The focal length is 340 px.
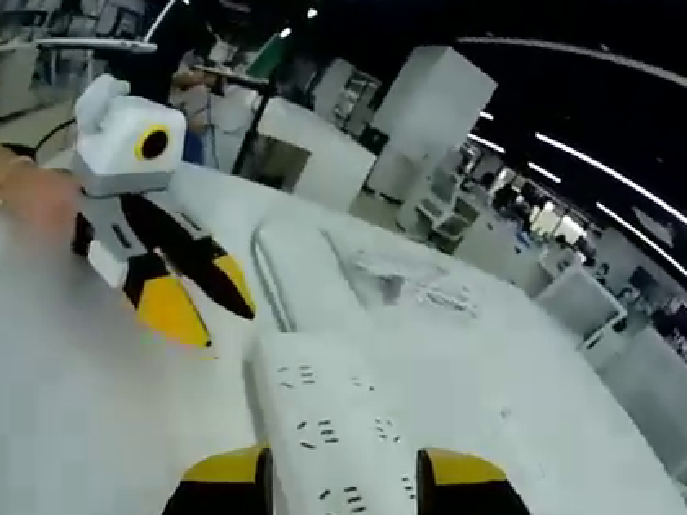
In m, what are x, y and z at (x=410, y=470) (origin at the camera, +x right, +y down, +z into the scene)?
(0.041, 0.129, 0.180)

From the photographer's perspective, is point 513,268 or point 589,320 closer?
point 589,320

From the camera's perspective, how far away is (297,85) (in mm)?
5093

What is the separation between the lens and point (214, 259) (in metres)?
0.23

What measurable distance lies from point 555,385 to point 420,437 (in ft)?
1.28

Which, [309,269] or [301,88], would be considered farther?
[301,88]

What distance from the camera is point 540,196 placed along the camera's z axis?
14.511 feet

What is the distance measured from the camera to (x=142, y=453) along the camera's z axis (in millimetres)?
137

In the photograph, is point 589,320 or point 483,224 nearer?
point 589,320

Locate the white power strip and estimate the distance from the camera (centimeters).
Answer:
(338, 460), 16.9 centimeters

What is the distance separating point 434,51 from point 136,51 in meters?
4.77

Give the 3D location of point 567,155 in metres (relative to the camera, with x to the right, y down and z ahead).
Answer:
(3.194, -1.593, 4.120)

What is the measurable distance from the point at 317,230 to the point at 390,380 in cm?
29.7

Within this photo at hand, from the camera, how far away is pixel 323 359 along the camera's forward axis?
24.1cm

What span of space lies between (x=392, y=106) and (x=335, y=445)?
16.822 feet

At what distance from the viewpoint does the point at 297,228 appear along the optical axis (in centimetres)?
50.8

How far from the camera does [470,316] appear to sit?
54.3 cm

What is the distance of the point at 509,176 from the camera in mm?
4674
